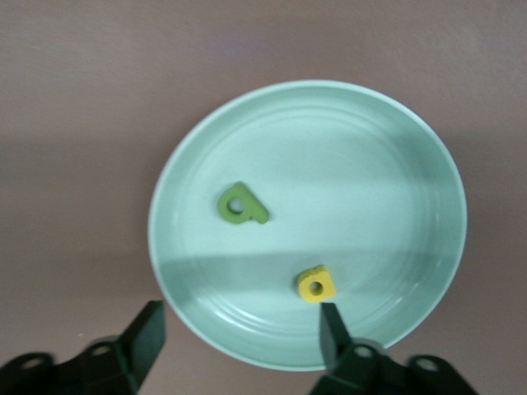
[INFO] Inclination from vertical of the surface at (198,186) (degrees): 70°
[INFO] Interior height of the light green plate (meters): 0.022 metres
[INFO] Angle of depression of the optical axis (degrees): 73°
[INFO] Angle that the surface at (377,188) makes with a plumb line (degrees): 87°
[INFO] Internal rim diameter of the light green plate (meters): 0.189 metres
